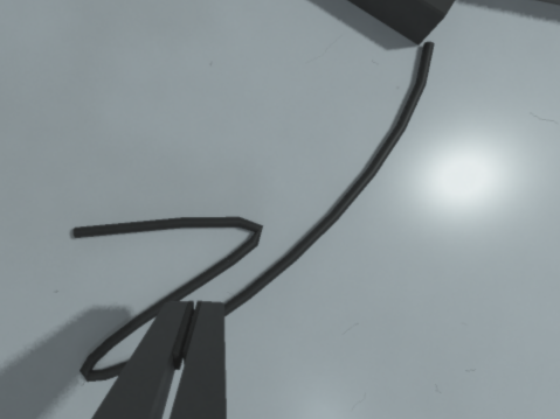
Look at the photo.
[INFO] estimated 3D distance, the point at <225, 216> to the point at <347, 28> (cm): 10.0
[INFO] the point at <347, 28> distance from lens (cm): 17.6
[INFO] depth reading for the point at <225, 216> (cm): 16.6
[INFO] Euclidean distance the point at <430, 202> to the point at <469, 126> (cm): 3.9
